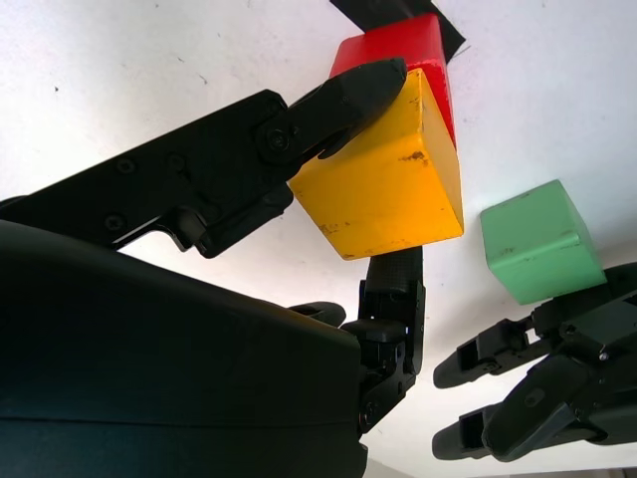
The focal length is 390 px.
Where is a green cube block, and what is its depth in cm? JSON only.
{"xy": [537, 244], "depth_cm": 21.3}
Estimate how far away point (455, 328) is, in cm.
37.0
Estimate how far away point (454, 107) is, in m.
0.210
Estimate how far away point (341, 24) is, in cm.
18.8
